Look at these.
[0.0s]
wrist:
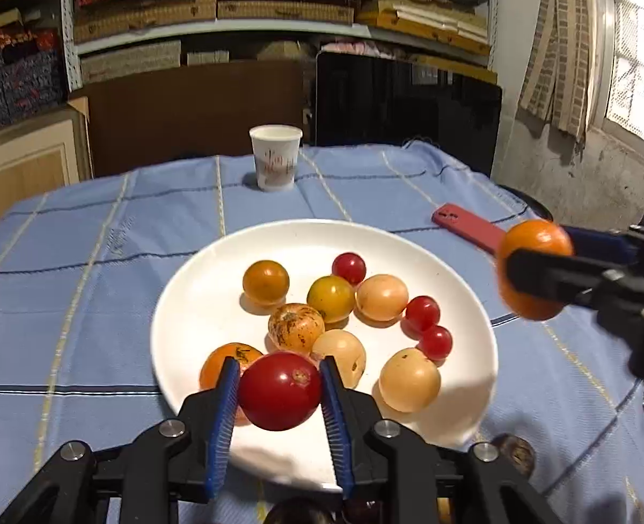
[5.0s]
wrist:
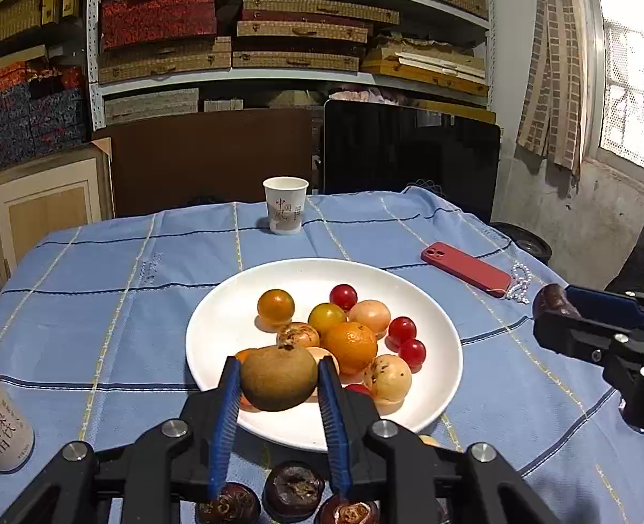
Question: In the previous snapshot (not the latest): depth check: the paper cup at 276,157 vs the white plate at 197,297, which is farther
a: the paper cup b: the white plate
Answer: a

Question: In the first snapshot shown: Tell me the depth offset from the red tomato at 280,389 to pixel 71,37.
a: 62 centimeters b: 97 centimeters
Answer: a

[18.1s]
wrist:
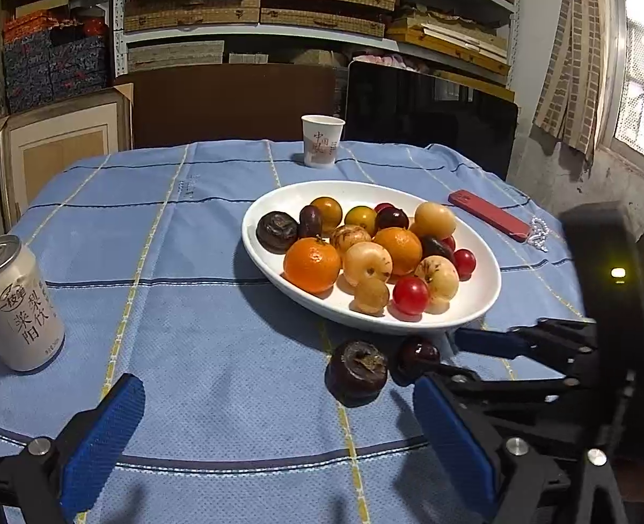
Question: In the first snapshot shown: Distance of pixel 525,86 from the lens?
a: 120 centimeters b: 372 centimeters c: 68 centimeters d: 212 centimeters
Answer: a

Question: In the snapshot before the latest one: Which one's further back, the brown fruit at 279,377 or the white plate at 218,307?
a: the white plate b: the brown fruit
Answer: a

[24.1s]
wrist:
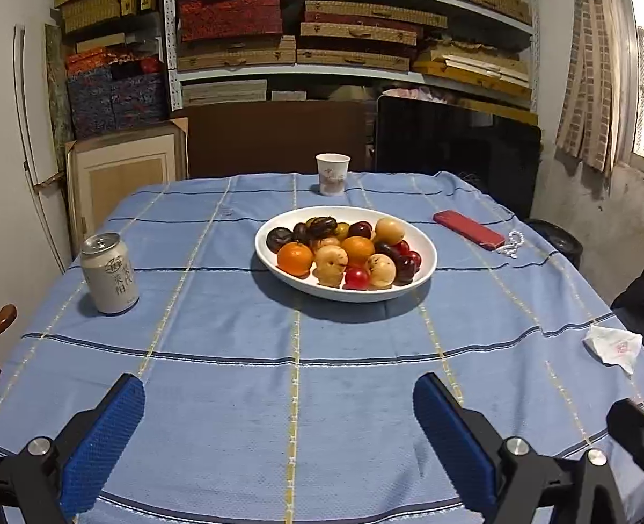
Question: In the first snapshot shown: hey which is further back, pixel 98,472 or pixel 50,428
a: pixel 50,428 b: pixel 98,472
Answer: a

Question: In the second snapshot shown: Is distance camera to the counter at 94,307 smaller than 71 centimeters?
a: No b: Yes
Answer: b

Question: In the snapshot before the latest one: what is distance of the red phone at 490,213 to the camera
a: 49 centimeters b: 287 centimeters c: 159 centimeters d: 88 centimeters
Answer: a

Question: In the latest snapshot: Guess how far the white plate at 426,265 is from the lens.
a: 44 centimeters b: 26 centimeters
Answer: a

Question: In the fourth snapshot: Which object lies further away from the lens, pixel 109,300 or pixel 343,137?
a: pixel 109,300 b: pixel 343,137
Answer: b

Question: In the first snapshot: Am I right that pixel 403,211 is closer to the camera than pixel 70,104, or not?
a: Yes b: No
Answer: a

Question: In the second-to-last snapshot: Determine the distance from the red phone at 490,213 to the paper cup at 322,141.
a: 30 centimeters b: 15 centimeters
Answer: a

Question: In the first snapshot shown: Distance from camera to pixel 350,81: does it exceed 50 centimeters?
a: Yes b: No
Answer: a

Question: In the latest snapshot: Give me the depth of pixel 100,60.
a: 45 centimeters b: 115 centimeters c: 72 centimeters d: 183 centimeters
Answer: b

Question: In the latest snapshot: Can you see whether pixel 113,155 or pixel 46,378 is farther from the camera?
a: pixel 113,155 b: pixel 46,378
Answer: a

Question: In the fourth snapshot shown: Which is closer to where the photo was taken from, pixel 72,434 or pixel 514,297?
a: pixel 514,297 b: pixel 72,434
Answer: b

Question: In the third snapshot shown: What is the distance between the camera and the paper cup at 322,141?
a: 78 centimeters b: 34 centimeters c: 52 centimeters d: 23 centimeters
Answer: c

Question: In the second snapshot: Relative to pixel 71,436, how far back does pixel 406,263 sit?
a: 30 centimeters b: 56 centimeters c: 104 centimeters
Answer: a

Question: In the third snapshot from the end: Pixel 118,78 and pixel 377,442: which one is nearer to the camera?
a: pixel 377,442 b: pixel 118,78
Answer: a

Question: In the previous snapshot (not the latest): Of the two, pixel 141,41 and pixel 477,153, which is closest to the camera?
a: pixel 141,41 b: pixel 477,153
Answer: a

